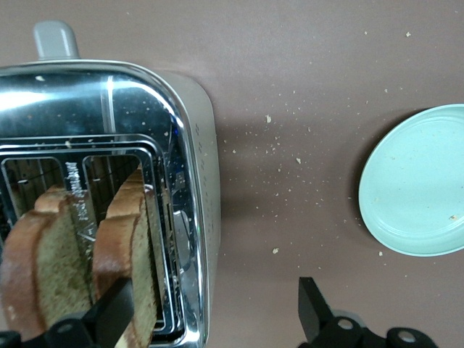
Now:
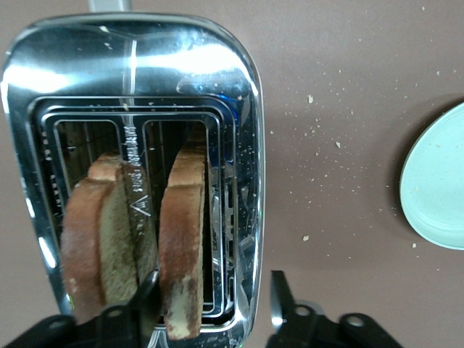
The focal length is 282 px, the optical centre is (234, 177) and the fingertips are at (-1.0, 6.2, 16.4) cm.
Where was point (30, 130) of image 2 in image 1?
out of view
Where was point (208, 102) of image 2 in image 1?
[140, 138]
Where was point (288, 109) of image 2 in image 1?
[248, 129]
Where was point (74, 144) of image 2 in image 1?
[27, 177]
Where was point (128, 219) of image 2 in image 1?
[76, 245]
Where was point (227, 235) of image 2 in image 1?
[171, 256]
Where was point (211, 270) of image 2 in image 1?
[159, 289]
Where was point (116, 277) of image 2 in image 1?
[60, 301]
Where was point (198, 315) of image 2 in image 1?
[139, 334]
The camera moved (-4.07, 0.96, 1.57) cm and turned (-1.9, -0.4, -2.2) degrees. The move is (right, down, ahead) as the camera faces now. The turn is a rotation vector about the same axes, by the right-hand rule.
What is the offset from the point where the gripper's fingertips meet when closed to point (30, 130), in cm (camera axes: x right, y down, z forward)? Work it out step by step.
In image 1: out of view, so can't triangulate
Estimated depth: about 15.6 cm
Right of the camera = (x - centre x) * depth / focal length = (30 - 234) * 15.6 / 282 = -11.3 cm
Down from the camera = (y - centre y) * depth / focal length = (130 - 177) * 15.6 / 282 = -2.6 cm
From the fingertips = (right, down, depth) - fingertips = (-11.3, -2.6, 15.6) - (-1.0, 6.2, 16.4) = (-10.3, -8.8, -0.8) cm
If I closed now, would that point be between the fingertips? no
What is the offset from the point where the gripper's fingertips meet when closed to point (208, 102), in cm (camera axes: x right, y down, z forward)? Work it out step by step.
In image 1: (140, 138)
Lens distortion: small
Corrected for the turn = (140, 138) rotated by (1.9, 0.4, 2.2) degrees = (143, 125)
Shift in x = 143 - 208 = -65 px
Pixels from centre = 143 - 234 = -91 px
Depth = (focal length * move right - pixels from centre * move ahead) / shift = (282 * (-4.07) - (-91) * 1.57) / (-65) = (-1147.74 - (-142.87)) / (-65) = -1004.87 / (-65) = 15.5 cm
Right of the camera = (x - centre x) * depth / focal length = (208 - 234) * 15.5 / 282 = -1.4 cm
Down from the camera = (y - centre y) * depth / focal length = (102 - 177) * 15.5 / 282 = -4.1 cm
From the fingertips = (right, down, depth) - fingertips = (-1.4, -4.1, 15.5) - (-1.0, 6.2, 16.4) = (-0.4, -10.3, -0.9) cm
If I closed now, would that point be between the fingertips? no
